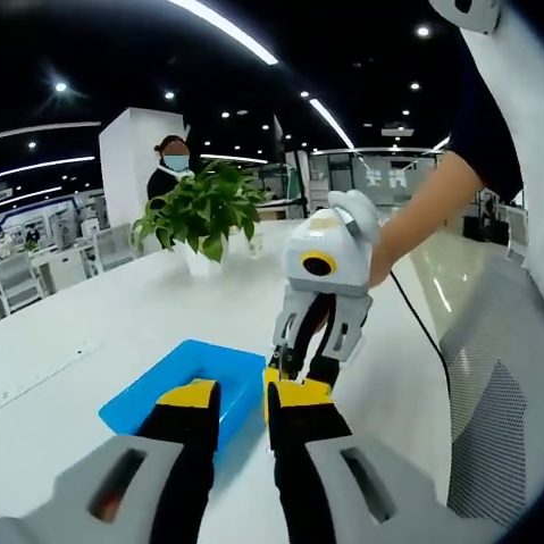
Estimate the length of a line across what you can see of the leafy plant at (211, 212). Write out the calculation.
Real size ≈ 32.7 cm
Edges: (162, 246), (252, 185)
Apparent size = √((252 − 162)² + (246 − 185)²) = 109 px
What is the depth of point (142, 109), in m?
2.678
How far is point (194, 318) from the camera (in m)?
0.485
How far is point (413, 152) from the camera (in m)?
4.252
